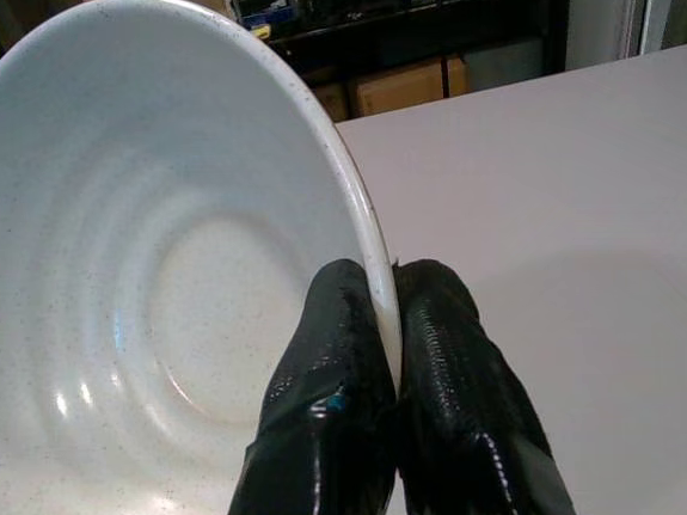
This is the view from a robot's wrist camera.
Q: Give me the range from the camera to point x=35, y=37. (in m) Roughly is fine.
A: I'd estimate 0.12 metres.
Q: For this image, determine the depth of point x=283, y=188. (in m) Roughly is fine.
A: Roughly 0.12 metres.
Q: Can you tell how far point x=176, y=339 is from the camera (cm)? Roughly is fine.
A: Looks like 15 centimetres.
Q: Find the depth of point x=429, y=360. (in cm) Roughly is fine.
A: It's about 7 centimetres away.
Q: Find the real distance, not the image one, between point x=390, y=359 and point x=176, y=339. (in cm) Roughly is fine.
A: Close to 10 centimetres.
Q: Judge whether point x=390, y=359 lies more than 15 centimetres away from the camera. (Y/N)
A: N
